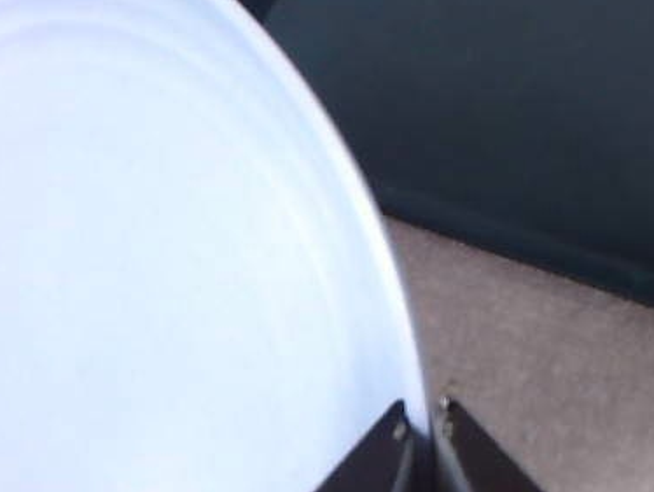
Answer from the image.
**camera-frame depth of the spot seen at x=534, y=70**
13.4 inches.

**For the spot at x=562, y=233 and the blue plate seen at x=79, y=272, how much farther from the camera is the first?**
5.3 inches.

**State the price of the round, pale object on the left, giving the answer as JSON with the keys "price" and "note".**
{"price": null, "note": "The price can't be told from the photo."}

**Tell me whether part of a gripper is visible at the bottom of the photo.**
Yes, dark gripper fingers can be seen at the bottom edge.

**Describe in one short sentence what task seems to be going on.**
The gripper seems to be holding or grasping a pale plate by its rim.

